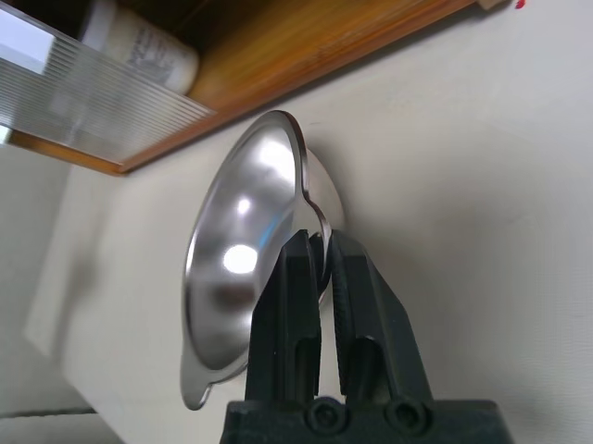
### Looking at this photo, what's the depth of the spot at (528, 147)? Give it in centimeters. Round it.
about 13 cm

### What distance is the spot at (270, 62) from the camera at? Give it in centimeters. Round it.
about 24 cm

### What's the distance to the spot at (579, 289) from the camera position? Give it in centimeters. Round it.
about 12 cm

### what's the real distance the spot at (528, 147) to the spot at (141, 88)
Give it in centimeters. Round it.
about 27 cm

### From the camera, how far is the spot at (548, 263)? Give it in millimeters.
about 123 mm

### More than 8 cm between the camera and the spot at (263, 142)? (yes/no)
yes

